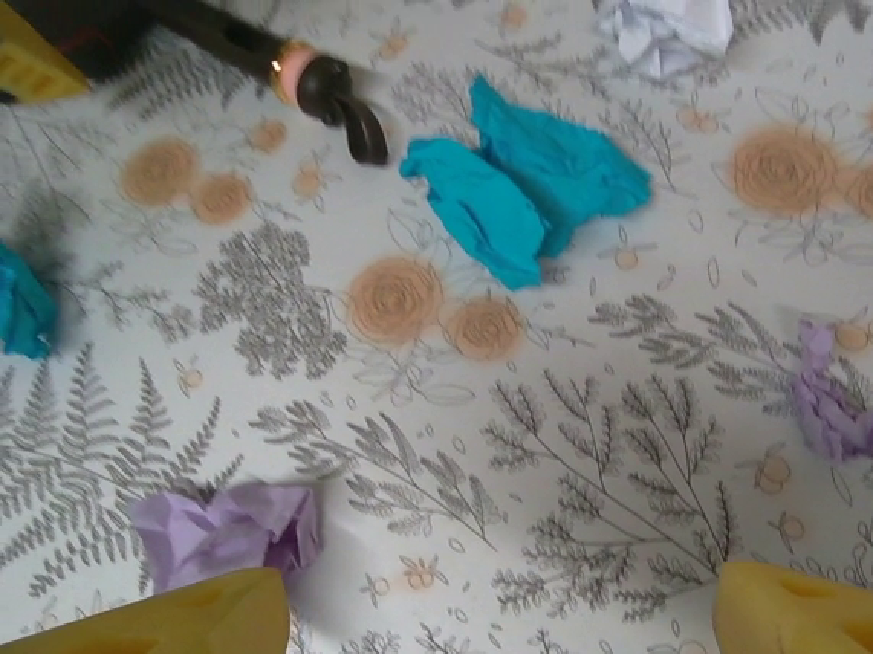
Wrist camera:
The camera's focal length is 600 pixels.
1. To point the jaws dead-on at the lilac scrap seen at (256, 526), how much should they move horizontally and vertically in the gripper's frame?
left: 82 millimeters / down: 65 millimeters
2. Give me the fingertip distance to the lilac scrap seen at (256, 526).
141 millimeters
